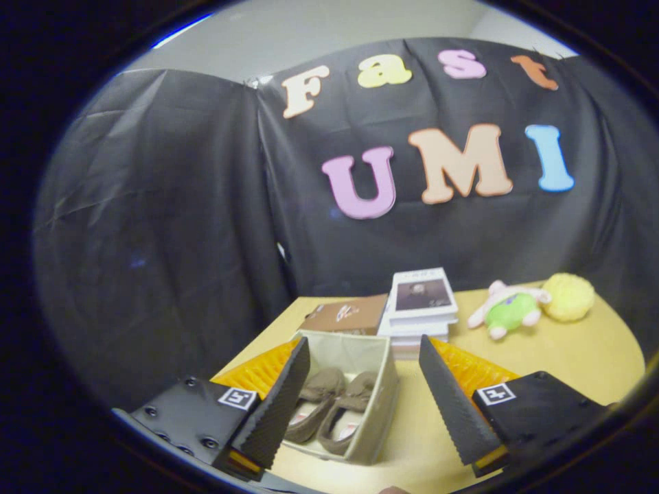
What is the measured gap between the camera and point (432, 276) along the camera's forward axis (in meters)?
0.631

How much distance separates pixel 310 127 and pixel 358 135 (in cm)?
25.7

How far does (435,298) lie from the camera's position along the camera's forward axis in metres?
0.504

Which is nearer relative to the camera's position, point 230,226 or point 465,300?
point 465,300

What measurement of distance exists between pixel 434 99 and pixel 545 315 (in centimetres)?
98.2

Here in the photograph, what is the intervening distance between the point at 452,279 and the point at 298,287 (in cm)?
74.1

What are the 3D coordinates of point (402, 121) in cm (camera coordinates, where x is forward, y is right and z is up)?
(73.8, 26.5, 58.3)

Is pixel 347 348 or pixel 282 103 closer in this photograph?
pixel 347 348

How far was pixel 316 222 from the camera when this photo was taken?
3.428 ft

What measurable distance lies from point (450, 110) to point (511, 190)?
17.15 inches

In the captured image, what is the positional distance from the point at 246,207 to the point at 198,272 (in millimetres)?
406

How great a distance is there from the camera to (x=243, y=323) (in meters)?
0.807

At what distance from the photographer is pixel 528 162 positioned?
1.758ft

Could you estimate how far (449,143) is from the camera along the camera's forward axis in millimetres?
678

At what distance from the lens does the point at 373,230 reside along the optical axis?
0.937m

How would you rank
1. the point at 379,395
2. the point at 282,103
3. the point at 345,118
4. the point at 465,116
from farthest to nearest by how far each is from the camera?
the point at 282,103 → the point at 345,118 → the point at 465,116 → the point at 379,395

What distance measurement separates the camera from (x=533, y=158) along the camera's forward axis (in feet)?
1.697

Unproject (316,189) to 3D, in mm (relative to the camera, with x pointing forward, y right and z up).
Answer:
(1012, -65, 303)

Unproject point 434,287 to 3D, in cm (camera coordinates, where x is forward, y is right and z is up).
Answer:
(56.1, 28.5, -12.9)

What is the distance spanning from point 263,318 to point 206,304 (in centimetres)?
29.1

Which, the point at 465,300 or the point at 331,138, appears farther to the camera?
the point at 331,138

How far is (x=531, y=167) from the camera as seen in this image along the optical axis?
535 mm

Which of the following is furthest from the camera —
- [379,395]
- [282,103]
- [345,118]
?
[282,103]
